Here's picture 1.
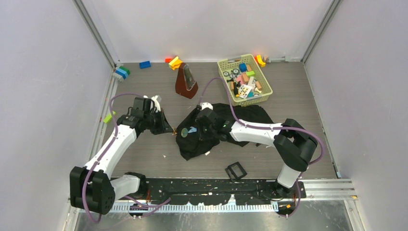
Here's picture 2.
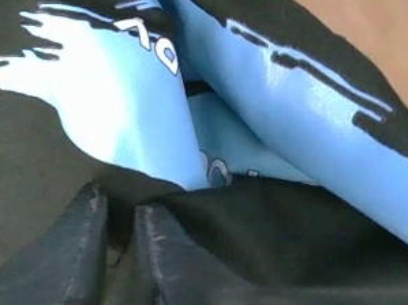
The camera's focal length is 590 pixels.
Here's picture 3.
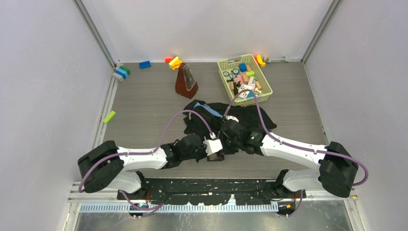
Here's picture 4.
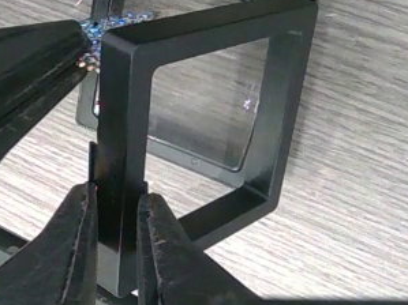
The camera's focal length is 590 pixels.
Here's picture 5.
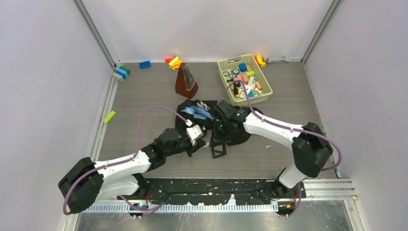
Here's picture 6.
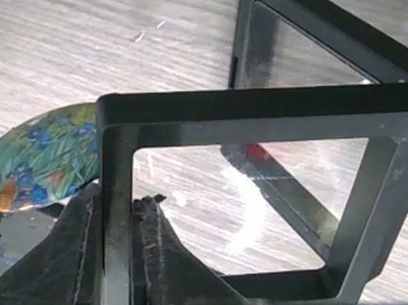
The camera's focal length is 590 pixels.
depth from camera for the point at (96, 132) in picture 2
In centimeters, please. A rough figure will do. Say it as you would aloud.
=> Thirteen centimetres.
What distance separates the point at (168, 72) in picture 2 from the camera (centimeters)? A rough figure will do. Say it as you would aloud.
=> Fourteen centimetres.
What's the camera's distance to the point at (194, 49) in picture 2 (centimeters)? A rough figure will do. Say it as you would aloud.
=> Fifteen centimetres.
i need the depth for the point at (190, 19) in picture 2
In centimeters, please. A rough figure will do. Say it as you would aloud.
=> Fifteen centimetres.
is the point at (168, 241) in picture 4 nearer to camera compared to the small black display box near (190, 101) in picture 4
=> Yes.
